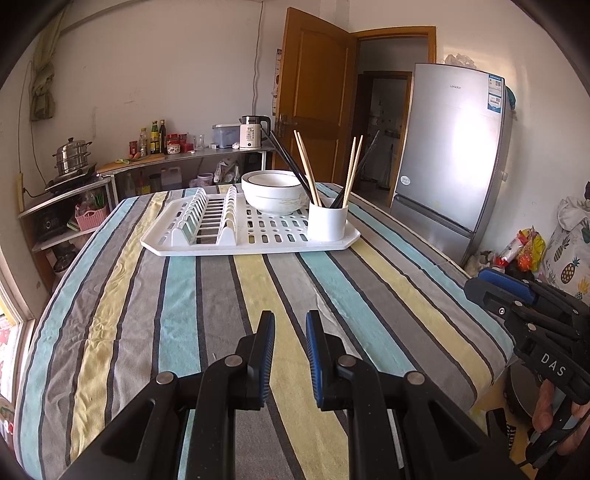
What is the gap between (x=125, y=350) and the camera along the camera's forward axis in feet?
0.60

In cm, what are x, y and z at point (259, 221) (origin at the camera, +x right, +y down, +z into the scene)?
(-6.8, -7.6, 46.6)

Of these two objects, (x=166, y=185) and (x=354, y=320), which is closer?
(x=354, y=320)

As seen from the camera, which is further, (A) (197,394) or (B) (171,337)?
(B) (171,337)

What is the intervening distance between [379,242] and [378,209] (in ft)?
0.71

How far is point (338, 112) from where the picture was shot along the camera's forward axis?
1.71 metres

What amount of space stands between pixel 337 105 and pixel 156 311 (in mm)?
2086

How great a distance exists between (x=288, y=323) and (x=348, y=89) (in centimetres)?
218.4

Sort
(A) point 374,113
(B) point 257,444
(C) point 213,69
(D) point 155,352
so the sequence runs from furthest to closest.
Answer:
(A) point 374,113
(C) point 213,69
(D) point 155,352
(B) point 257,444

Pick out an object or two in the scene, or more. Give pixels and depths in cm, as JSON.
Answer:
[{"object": "counter", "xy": [184, 157], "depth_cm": 117.2}, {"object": "striped tablecloth", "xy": [221, 314], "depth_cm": 25.2}, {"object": "silver fridge", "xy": [454, 144], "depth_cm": 75.4}, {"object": "white utensil cup", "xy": [327, 223], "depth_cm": 38.5}, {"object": "white dish rack tray", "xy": [258, 247], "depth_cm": 36.4}]

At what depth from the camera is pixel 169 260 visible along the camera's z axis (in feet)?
1.08

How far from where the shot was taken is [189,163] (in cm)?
156.5

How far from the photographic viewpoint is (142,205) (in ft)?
1.72

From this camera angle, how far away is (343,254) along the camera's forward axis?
38.9cm

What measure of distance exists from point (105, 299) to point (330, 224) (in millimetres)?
380

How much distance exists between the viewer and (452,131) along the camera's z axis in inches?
28.95

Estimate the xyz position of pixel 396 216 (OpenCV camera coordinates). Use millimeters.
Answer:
(586, -234, 1168)

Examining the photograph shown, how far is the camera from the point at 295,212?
519 millimetres
